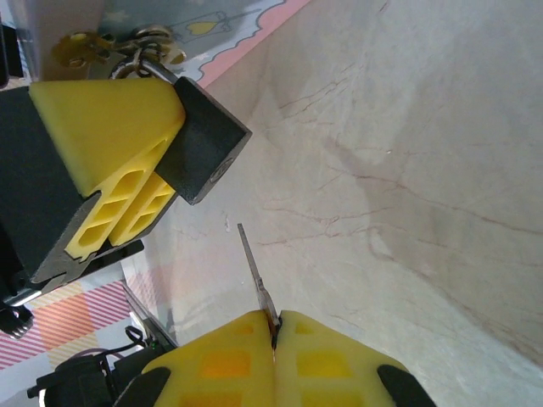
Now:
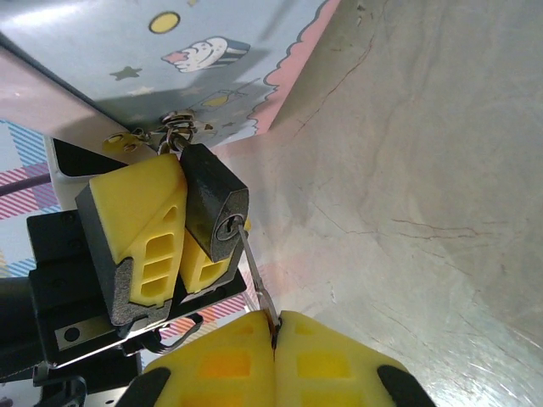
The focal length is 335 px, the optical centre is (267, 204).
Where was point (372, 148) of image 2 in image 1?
[264, 48]
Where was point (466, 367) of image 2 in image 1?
[333, 212]
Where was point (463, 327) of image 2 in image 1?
[330, 175]
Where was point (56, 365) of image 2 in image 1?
out of view
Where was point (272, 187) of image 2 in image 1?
hidden
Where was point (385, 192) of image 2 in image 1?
[273, 84]
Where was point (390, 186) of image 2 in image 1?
[277, 76]
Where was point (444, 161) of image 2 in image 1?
[315, 33]
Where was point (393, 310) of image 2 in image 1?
[279, 200]
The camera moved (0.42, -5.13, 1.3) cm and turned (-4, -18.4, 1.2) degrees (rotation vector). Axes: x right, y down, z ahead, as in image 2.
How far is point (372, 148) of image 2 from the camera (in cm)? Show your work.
In image 1: (264, 48)
Lens distortion: small
Without the rotation = (264, 48) rotated by (4, 18.4, -1.2) degrees = (373, 9)
Parallax in y = 9 − 148 = -139 px
Pixels from centre = 9 − 204 = -195 px
Depth = (focal length × move down − pixels from centre × move ahead) ÷ parallax = (335 × (-5.13) − (-195) × 1.3) ÷ (-139) = (-1718.55 − (-253.5)) ÷ (-139) = -1465.05 ÷ (-139) = 10.5 cm
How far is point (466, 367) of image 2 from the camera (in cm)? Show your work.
In image 1: (333, 212)
Lens distortion: small
Without the rotation = (333, 212) rotated by (4, 18.4, -1.2) degrees = (457, 185)
Parallax in y = 185 − 367 = -182 px
Pixels from centre = 185 − 204 = -19 px
Depth = (focal length × move down − pixels from centre × move ahead) ÷ parallax = (335 × (-5.13) − (-19) × 1.3) ÷ (-182) = (-1718.55 − (-24.7)) ÷ (-182) = -1693.85 ÷ (-182) = 9.3 cm
